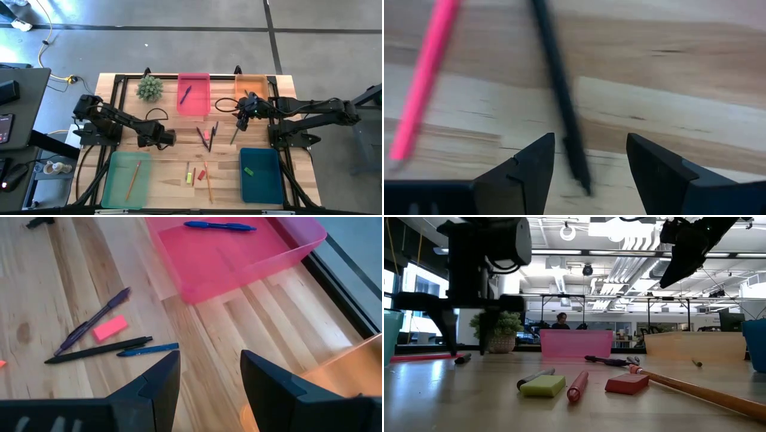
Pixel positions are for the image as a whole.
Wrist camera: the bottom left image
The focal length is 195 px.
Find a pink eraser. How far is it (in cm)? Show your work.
Pixel: (110, 328)
Endpoints: (94, 337), (124, 319)
Size in pixels = sqrt((124 - 94)^2 + (337 - 319)^2) = 35 px
Actual size ≈ 5.0 cm
Distance from the camera = focal length * actual size / size in pixels = 195 * 5.0 / 35 = 27.9 cm
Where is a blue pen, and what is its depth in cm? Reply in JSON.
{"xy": [220, 226], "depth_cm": 37.4}
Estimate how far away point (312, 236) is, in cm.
33.1
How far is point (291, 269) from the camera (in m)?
0.36
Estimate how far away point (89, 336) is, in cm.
27.9
